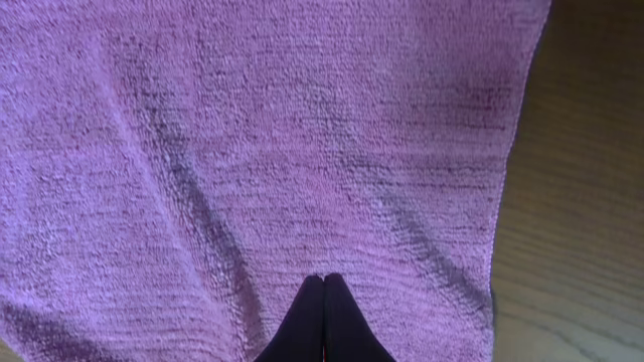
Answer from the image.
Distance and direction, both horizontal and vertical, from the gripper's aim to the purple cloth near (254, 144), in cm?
Left by 3.2 cm and up by 2.0 cm.
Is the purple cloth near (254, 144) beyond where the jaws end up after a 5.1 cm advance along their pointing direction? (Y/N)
Y.
